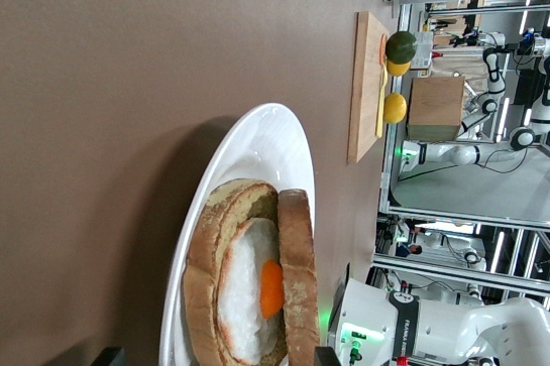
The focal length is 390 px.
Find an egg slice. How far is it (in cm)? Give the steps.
Location: (248, 334)
Edge pixels: (243, 363), (255, 218)
Size in pixels = sqrt((255 - 243)^2 + (363 - 218)^2) = 145 px
Physical size ≈ 8.4 cm
Distance from the camera = focal length * physical size / size in pixels = 390 * 8.4 / 145 = 22.6 cm
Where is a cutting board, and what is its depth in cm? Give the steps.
Location: (367, 68)
Edge pixels: (363, 155), (374, 16)
Size in pixels = sqrt((374 - 363)^2 + (155 - 16)^2) = 139 px
Physical size ≈ 23.6 cm
Distance from the camera = focal length * physical size / size in pixels = 390 * 23.6 / 139 = 66.2 cm
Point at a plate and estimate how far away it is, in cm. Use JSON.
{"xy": [264, 147], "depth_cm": 24.7}
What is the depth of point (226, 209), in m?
0.212
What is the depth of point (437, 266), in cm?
139.4
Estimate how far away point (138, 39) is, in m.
0.161
